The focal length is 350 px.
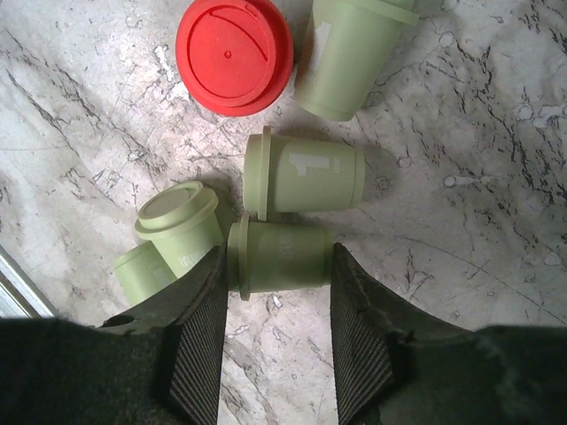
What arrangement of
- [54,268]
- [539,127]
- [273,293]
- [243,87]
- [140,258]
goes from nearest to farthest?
[243,87] < [539,127] < [140,258] < [273,293] < [54,268]

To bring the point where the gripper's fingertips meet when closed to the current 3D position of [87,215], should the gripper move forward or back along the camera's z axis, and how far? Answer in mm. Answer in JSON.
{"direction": "forward", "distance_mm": 33}

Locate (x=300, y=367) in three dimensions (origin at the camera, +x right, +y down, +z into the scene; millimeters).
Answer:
(9, 86, 195)

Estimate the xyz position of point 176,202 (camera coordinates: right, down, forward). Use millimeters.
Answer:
(-45, -5, 143)

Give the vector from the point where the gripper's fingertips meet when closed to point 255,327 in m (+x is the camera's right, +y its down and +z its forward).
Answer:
(-0.011, 0.044, 0.041)

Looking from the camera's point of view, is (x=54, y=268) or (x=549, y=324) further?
(x=54, y=268)

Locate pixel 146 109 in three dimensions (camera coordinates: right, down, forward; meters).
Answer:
(-0.062, -0.047, 0.156)

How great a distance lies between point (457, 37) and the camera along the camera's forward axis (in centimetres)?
12.5

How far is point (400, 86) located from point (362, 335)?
9.7cm

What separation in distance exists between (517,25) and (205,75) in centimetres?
11.0

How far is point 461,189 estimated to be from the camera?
0.14 meters

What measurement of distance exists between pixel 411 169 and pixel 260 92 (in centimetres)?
7.5

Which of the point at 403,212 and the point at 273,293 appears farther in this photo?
the point at 273,293

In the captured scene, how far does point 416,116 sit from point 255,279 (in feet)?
0.30

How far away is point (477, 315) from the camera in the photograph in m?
0.16

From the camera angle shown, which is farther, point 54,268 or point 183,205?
point 54,268

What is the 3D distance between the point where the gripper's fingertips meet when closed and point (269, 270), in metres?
0.01

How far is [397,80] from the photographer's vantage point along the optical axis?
0.439 ft

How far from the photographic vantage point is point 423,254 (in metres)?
0.16

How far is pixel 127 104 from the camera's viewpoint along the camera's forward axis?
0.513ft

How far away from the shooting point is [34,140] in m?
0.17

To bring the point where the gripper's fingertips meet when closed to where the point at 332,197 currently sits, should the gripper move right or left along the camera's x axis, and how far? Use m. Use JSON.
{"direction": "right", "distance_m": 0.023}

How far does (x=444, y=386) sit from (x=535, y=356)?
0.069 ft

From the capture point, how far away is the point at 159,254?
0.16 meters

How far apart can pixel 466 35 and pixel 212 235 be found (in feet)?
0.40

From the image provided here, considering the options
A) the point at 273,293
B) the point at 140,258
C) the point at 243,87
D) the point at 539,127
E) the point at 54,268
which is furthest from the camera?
the point at 54,268

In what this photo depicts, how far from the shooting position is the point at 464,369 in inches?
1.80
